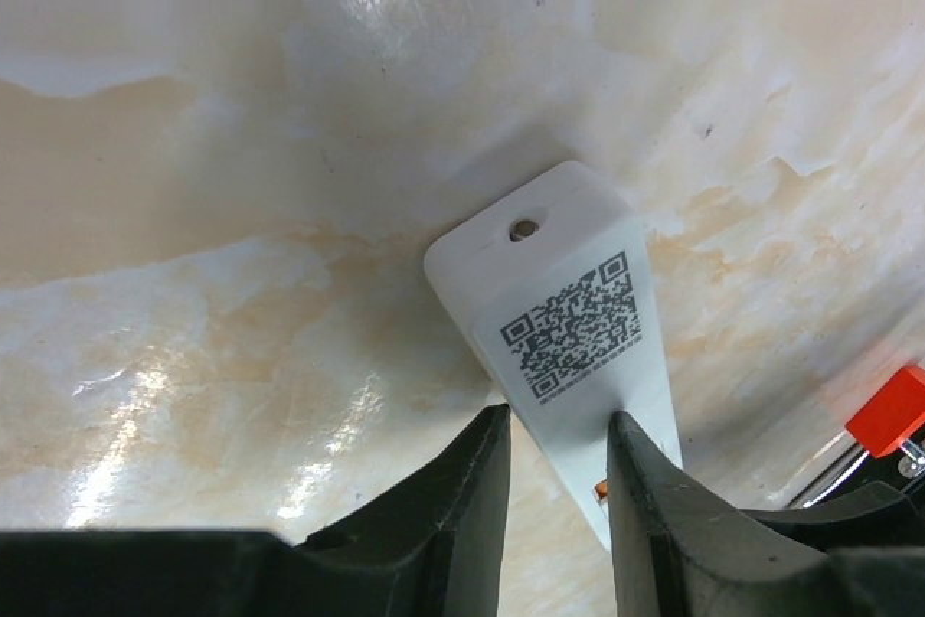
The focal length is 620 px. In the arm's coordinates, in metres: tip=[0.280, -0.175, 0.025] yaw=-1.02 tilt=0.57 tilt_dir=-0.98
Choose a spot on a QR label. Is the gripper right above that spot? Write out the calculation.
QR label: at (566, 323)
Spot straight below the gripper: (553, 427)
Error right in the picture ≈ -0.002 m
Error up in the picture ≈ 0.045 m
Picture right, in the arm's axes = (cos(yaw), sin(yaw)) = (cos(-1.02), sin(-1.02)) = (0.523, -0.852)
Picture up, in the arm's axes = (-sin(yaw), cos(yaw)) = (0.852, 0.523)
Move = error right × picture right + error up × picture up = -0.002 × (0.523, -0.852) + 0.045 × (0.852, 0.523) = (0.037, 0.025) m
New position = tip + move = (0.280, -0.175) + (0.037, 0.025) = (0.317, -0.150) m
Distance to move = √(0.037² + 0.025²) = 0.045 m
Lined up (within 0.02 m)? 0.045 ≥ 0.02, so no
